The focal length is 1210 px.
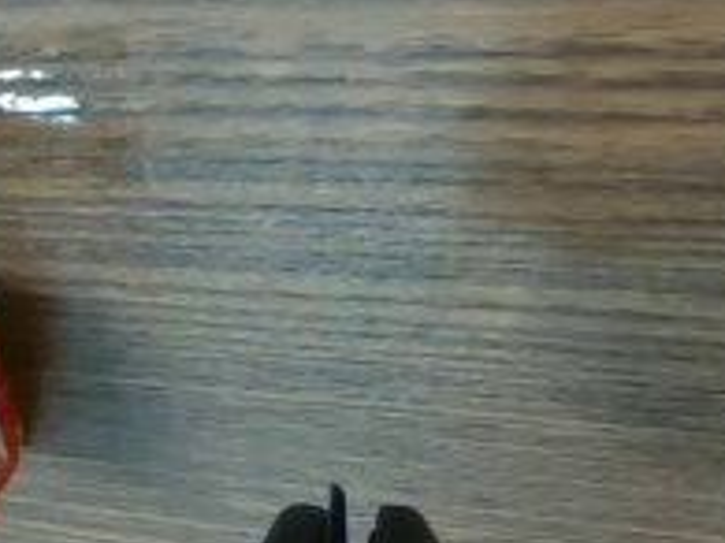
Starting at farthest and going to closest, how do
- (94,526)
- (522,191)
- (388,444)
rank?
(94,526)
(388,444)
(522,191)

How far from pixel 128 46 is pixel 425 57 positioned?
2.7 cm

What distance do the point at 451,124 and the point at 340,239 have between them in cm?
1.8

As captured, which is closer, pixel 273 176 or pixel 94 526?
pixel 273 176

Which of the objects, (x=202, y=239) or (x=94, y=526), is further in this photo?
(x=94, y=526)

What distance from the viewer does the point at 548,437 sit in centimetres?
12.1

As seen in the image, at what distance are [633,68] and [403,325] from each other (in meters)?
0.037

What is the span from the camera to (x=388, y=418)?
0.416 feet

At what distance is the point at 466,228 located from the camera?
107mm

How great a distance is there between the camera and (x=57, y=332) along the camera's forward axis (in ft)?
0.443

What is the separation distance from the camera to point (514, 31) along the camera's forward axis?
9.3cm

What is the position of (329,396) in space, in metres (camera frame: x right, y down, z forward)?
(-0.003, 0.013, 0.127)

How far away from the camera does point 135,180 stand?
116 millimetres

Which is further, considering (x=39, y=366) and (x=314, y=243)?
(x=39, y=366)

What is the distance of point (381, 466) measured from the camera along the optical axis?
0.434 feet

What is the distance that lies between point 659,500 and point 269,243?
4.6cm

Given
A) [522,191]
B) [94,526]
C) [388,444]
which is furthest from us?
[94,526]

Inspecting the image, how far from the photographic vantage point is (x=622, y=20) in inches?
3.55

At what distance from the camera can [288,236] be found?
115mm

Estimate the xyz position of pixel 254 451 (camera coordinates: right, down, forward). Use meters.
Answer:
(-0.012, 0.020, 0.137)

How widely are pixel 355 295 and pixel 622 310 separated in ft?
0.083

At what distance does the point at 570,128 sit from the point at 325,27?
0.022 meters

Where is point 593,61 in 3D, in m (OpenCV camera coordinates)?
(0.018, -0.016, 0.093)
